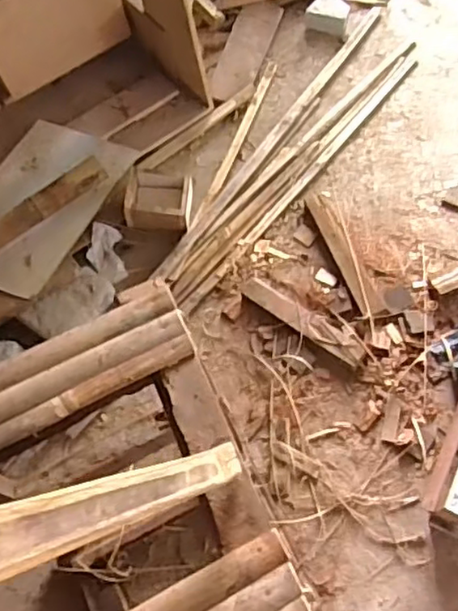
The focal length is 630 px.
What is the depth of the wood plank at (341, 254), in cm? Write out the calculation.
Edges: (312, 192), (377, 315)
Real span ≈ 36.1 cm
Span in the image = √((377 − 312)² + (315 − 192)²) = 139 px
Depth = focal length × real span / span in the image = 630 × 36.1 / 139 = 163.6 cm
